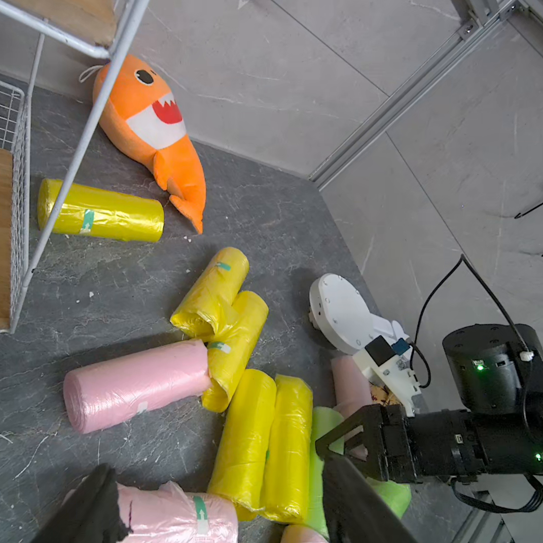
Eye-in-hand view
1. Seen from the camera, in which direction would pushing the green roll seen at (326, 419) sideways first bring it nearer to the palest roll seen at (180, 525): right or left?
Left.
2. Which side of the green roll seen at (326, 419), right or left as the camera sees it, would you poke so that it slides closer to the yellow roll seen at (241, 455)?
Right.
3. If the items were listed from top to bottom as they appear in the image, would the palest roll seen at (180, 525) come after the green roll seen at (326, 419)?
Yes.
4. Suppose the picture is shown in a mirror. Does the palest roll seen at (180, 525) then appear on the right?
Yes.
